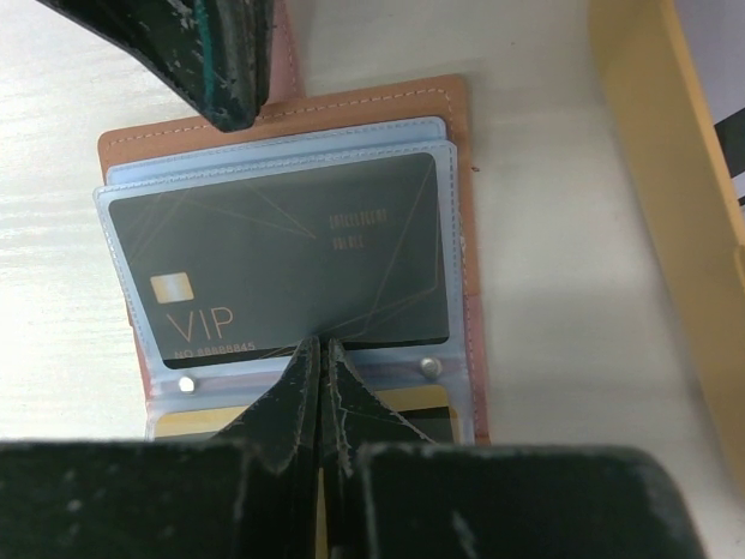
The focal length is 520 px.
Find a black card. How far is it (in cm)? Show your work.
Position in the image: (277, 258)
Endpoints: (132, 277), (442, 246)
Size in pixels = √((442 − 132)² + (277 − 246)²) = 312 px
True size ≈ 8.5 cm
Depth = focal length × true size ÷ size in pixels = 520 × 8.5 ÷ 312 = 14.2 cm
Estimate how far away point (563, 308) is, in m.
0.143
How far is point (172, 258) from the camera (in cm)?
14.1
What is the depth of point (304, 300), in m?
0.144
